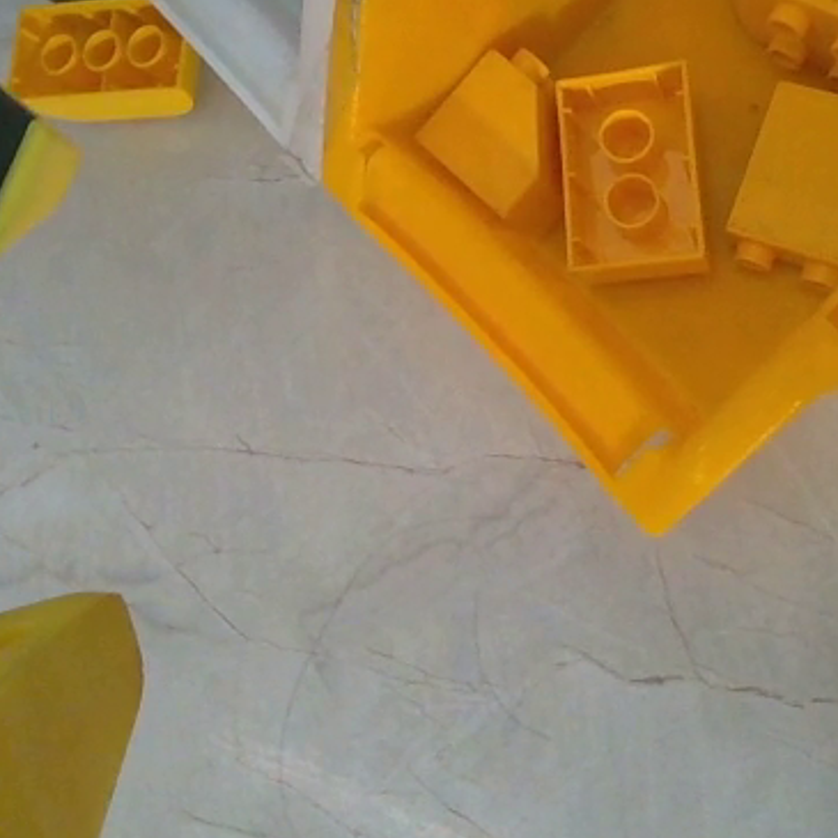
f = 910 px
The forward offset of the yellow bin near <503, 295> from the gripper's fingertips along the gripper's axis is 11.2 cm.
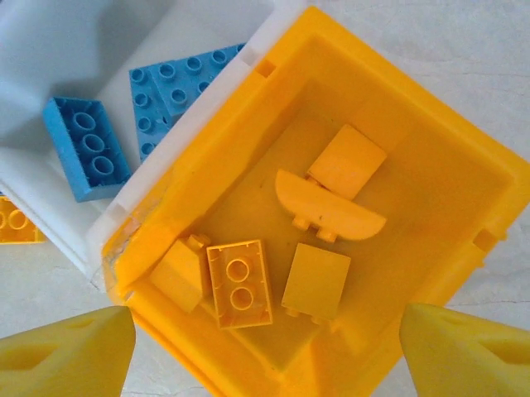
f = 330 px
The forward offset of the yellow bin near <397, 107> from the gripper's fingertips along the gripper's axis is 8.3 cm.
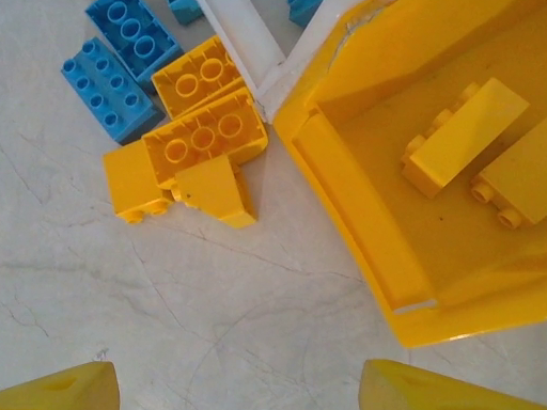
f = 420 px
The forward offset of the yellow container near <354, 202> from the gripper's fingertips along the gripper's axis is 9.8 cm.
